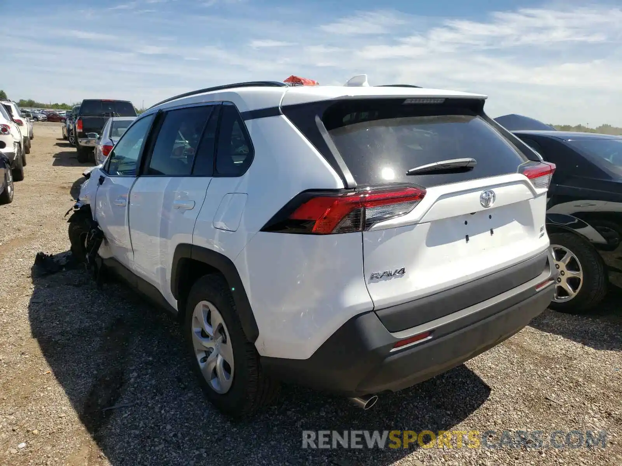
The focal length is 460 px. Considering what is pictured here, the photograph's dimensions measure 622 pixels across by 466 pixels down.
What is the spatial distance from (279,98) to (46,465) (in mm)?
2216

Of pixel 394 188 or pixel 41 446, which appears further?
pixel 41 446

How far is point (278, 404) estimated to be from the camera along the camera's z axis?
111 inches

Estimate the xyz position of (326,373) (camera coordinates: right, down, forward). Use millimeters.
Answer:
(68, 625, 2061)

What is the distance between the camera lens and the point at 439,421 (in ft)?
8.86

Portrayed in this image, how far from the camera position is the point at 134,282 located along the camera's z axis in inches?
146

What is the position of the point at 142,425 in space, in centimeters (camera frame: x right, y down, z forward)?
(-97, 111, 266)

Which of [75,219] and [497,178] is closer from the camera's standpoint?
[497,178]

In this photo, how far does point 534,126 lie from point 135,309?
318 inches

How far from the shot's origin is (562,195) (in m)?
4.08

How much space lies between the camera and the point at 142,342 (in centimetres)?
364

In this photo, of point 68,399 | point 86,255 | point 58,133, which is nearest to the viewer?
point 68,399

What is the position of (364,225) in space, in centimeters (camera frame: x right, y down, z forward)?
(23, -3, 195)

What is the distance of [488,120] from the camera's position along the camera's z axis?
9.20 ft

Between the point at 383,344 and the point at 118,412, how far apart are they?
1.78 meters

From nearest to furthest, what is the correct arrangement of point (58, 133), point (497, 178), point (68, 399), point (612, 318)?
point (497, 178)
point (68, 399)
point (612, 318)
point (58, 133)

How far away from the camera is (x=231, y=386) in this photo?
2531mm

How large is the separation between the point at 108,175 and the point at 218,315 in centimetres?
230

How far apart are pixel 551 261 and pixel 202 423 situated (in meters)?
2.28

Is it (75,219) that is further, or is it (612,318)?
(75,219)

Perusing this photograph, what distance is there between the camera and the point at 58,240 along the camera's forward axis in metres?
6.36

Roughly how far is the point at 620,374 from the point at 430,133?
7.49 ft

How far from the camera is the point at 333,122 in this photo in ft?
7.09
